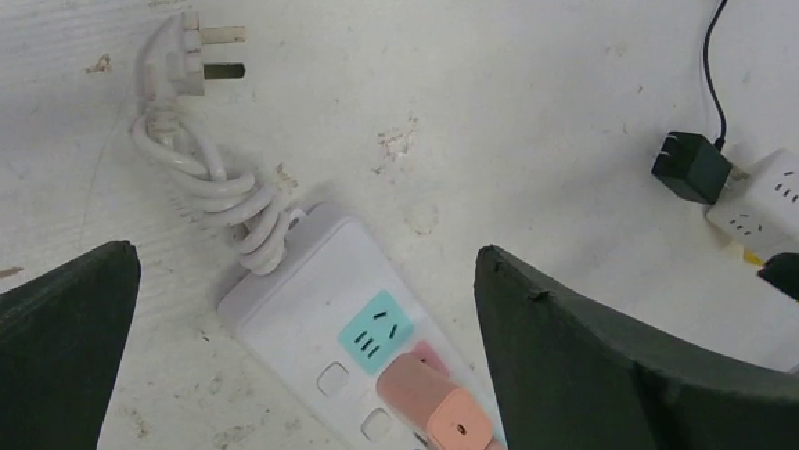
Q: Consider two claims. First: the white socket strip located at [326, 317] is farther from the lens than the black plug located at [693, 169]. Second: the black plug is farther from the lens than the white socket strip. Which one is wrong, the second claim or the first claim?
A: the first claim
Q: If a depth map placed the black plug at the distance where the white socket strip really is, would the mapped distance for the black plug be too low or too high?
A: too low
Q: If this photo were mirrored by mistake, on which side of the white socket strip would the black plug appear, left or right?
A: left
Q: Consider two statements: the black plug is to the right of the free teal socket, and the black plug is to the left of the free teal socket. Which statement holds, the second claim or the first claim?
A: the first claim
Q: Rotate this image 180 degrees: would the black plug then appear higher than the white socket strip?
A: no
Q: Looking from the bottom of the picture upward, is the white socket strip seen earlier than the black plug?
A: yes
